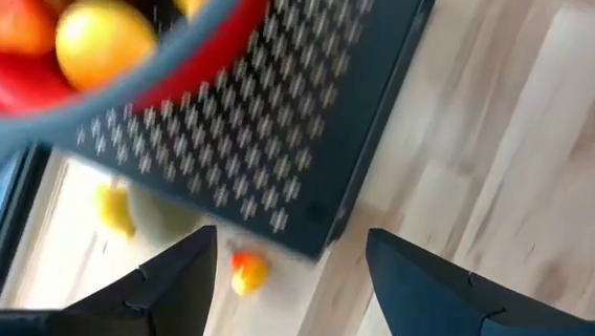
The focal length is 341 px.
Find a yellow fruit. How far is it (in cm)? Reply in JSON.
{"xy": [115, 208], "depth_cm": 30.9}
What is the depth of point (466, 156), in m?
0.265
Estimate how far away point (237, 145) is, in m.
0.172
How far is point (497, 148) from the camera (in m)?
0.260
